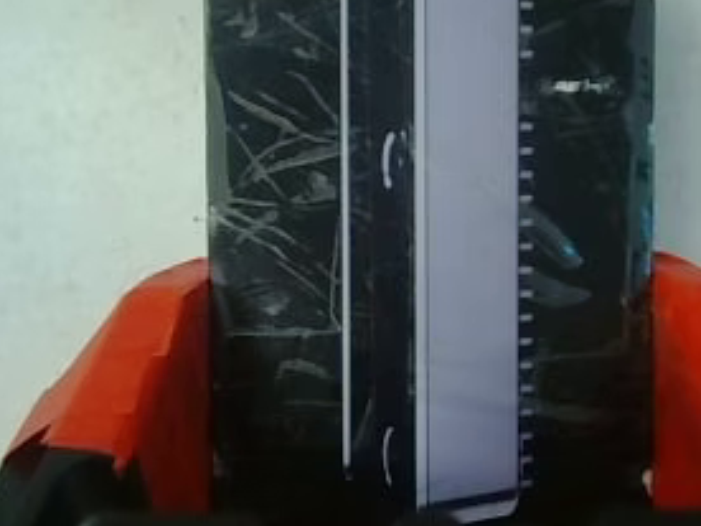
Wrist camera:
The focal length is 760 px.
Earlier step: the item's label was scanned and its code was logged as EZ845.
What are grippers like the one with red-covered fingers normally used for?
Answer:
Grasping and holding objects
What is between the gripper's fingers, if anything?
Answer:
A dark, shiny object with a pale stripe
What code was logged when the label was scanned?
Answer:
EZ845
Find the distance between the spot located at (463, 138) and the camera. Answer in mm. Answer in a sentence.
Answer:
As far as I can tell, the spot located at (463, 138) is 103 mm from the camera.
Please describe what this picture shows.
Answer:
A close-up of a dark, shiny, crinkled-looking item with a pale vertical band and a row of small white dashes, between two red-covered gripper fingers against a pale background.
